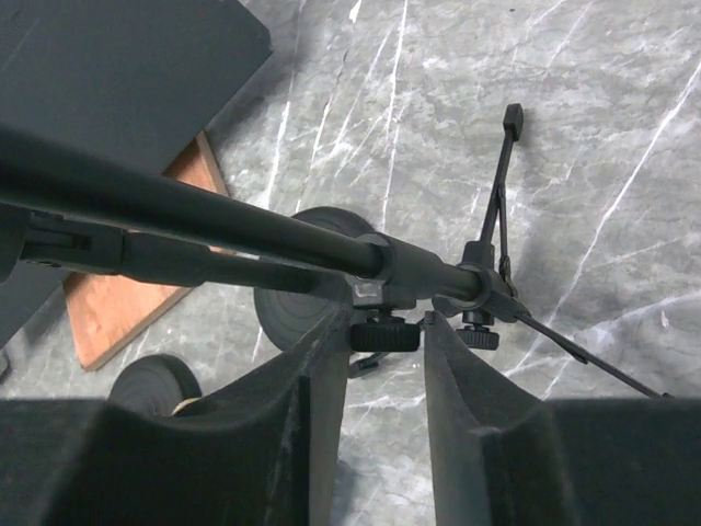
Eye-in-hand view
Next: point (116, 56) or point (480, 196), which is closer to the camera?
1: point (116, 56) 2: point (480, 196)
2
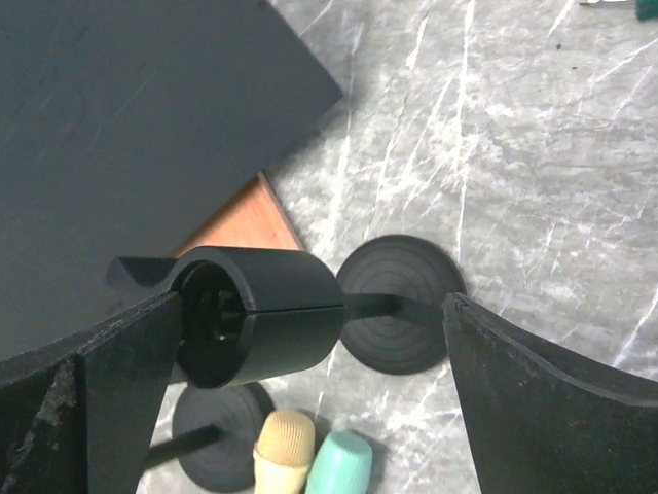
Next: point (8, 94) or point (160, 349), which is closer to the camera?
1: point (160, 349) 2: point (8, 94)
1
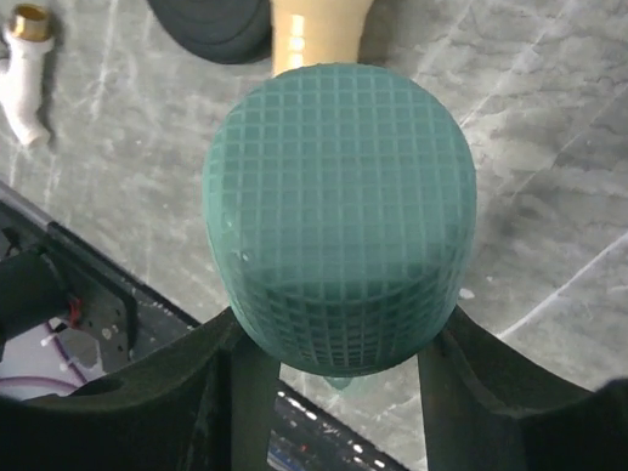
Next: point (188, 193) or point (185, 440), which is closer to the camera?
1: point (188, 193) 2: point (185, 440)
2
